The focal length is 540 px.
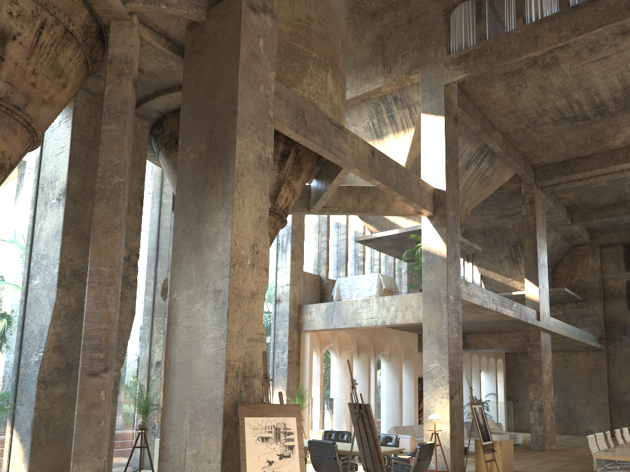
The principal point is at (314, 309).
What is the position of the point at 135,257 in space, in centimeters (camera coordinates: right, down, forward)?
(-304, -87, 916)

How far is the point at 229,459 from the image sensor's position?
576cm

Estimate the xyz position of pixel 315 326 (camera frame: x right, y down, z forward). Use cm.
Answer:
(1, 46, 1447)

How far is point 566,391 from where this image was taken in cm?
2523

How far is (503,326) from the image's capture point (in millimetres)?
16871

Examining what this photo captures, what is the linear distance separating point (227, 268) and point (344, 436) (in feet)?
20.6

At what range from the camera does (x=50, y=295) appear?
810cm

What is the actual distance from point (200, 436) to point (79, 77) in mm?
5047

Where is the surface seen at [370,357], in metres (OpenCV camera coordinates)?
(1.75, 1.54, 16.98)

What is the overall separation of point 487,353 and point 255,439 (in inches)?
824

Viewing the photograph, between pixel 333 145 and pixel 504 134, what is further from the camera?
pixel 504 134

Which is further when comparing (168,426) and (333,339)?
(333,339)

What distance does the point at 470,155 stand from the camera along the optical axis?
16.2 meters

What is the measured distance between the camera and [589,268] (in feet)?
83.1

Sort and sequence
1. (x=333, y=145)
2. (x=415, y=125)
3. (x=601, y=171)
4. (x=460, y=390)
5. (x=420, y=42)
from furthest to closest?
1. (x=601, y=171)
2. (x=415, y=125)
3. (x=420, y=42)
4. (x=460, y=390)
5. (x=333, y=145)

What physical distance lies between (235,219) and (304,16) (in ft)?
16.5

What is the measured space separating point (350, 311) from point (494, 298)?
405cm

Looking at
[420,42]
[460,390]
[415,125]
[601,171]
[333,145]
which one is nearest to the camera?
[333,145]

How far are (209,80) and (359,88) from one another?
8.33m

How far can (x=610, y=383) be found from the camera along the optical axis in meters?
24.5

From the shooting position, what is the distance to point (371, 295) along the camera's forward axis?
14.2m

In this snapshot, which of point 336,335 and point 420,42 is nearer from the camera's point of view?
point 420,42

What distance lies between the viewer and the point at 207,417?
589 centimetres
